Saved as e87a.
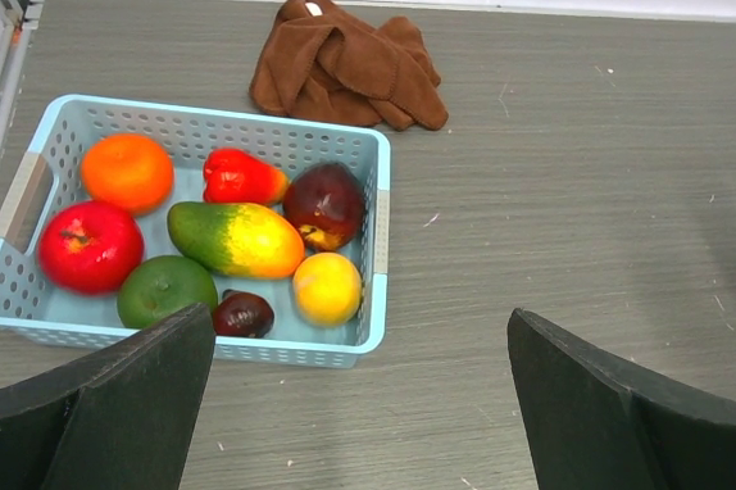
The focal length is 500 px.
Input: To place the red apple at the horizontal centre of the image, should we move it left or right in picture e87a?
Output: right
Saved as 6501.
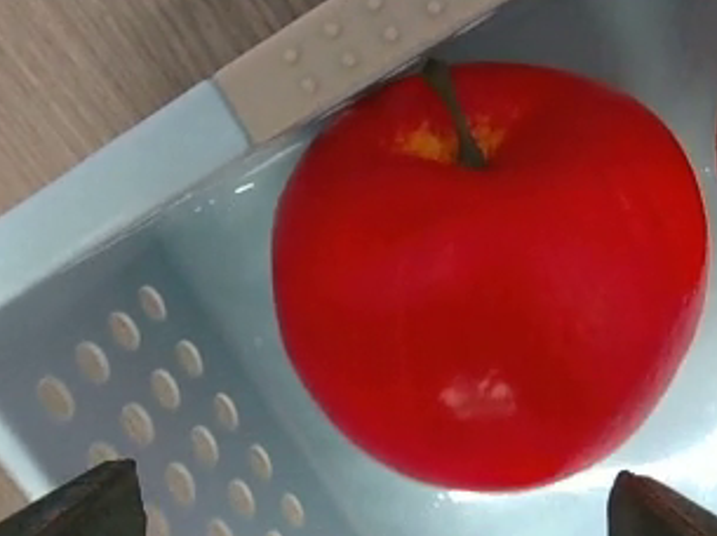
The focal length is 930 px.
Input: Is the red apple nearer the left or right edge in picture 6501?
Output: right
